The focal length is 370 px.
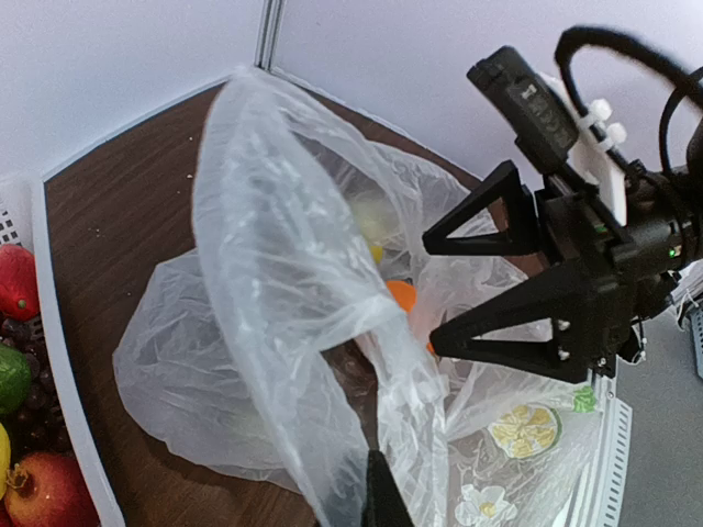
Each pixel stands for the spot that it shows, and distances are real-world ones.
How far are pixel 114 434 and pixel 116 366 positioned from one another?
59mm

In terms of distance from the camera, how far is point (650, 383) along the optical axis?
434mm

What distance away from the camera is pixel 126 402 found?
253mm

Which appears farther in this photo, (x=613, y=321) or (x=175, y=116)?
(x=175, y=116)

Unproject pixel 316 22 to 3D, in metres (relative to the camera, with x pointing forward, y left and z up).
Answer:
(0.589, 0.084, 0.479)

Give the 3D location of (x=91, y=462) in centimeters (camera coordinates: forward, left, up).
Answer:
(14.6, 14.6, -10.2)

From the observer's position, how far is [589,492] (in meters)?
0.31

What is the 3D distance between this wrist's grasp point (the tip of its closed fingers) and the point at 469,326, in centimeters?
8.3

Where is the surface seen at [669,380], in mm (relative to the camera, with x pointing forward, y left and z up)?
(450, -511, -175)

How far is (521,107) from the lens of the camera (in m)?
0.13

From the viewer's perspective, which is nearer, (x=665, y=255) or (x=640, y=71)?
(x=665, y=255)

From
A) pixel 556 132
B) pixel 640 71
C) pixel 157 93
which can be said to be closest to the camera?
pixel 556 132

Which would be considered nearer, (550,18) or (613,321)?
(613,321)

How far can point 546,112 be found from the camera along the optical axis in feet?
0.43

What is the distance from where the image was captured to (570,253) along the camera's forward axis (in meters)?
0.15

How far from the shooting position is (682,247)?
0.14m

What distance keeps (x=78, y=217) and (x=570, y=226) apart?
1.544 feet

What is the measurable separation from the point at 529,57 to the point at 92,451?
0.68 metres

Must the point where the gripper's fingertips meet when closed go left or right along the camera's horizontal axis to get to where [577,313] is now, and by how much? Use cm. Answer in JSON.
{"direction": "right", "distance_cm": 8.5}

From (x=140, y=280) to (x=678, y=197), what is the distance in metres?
0.43

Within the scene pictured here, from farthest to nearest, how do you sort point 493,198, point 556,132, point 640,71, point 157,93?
point 157,93 → point 640,71 → point 493,198 → point 556,132

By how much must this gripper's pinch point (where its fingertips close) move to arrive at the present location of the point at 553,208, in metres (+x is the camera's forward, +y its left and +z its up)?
(0.071, -0.093, 0.086)

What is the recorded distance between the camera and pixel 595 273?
0.12m

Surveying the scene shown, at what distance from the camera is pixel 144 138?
0.45 metres

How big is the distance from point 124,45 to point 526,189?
0.54m

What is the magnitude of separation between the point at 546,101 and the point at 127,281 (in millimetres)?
375

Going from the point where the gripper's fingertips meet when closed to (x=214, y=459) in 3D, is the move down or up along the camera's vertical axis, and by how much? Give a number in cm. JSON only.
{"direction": "down", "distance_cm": 9.1}
